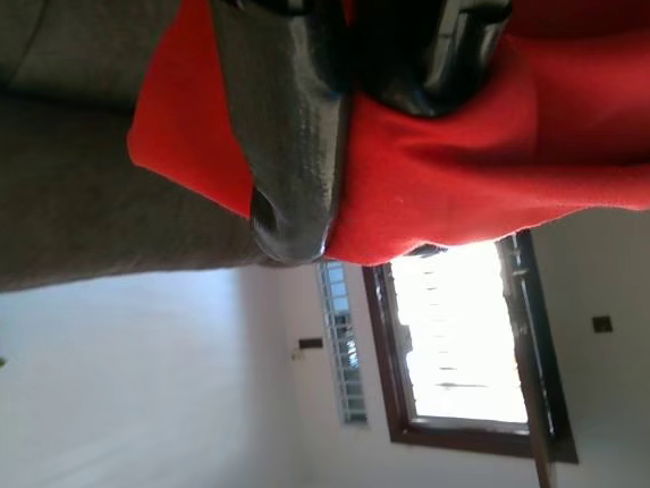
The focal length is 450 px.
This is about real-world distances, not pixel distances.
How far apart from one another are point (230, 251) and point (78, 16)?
39.3 centimetres

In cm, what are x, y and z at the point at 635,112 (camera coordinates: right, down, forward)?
(5.3, -2.2, 7.6)

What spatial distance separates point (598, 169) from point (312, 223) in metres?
0.05

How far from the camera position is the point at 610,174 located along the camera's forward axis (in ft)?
0.24

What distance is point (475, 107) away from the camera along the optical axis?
0.197ft

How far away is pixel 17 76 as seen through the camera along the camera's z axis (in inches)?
19.18

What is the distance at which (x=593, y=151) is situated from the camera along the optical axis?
76 millimetres

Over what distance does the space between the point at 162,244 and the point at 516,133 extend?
641 millimetres

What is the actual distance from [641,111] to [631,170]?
0.038 feet

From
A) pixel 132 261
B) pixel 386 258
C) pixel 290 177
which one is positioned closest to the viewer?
pixel 290 177

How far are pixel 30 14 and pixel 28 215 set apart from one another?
21.7 cm

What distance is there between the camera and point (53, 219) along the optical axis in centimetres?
51.3

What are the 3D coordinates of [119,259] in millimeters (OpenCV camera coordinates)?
(-283, 22, 607)

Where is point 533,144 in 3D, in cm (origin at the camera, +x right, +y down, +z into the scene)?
(3.3, -1.6, 7.1)

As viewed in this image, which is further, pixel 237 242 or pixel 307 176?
pixel 237 242

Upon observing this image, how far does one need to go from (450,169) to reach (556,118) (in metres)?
0.02

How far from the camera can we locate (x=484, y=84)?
0.06m

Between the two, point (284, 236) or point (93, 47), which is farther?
point (93, 47)

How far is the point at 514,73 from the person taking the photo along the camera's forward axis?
63mm

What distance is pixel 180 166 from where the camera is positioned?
11.1 centimetres

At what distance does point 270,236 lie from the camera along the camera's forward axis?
0.265ft

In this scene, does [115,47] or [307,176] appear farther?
[115,47]

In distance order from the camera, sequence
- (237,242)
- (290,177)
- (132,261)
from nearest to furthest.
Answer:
(290,177) → (132,261) → (237,242)
